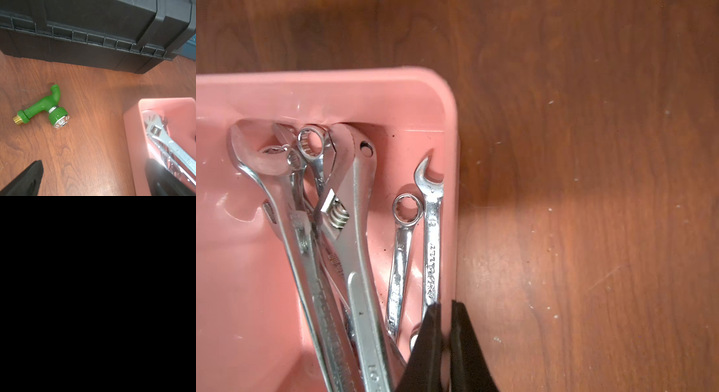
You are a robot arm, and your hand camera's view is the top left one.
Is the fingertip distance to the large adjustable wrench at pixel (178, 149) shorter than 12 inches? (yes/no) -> yes
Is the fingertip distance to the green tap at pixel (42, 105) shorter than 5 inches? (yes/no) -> no
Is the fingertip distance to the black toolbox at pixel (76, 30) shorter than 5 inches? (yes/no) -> no
